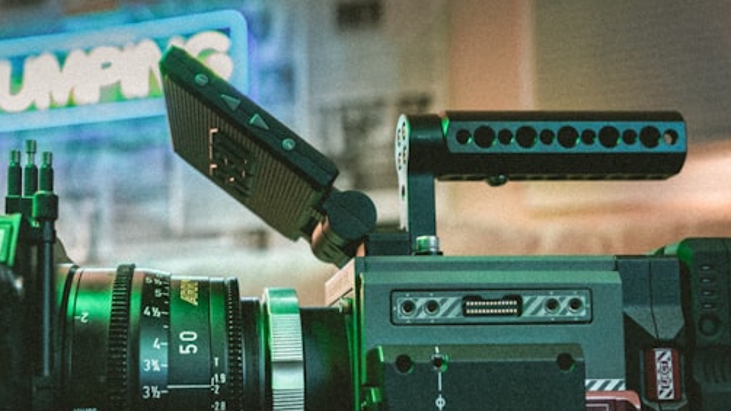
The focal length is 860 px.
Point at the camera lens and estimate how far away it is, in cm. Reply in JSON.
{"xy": [187, 388], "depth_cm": 34.1}
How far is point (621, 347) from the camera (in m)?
0.323
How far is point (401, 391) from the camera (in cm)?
30.4
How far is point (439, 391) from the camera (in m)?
0.305
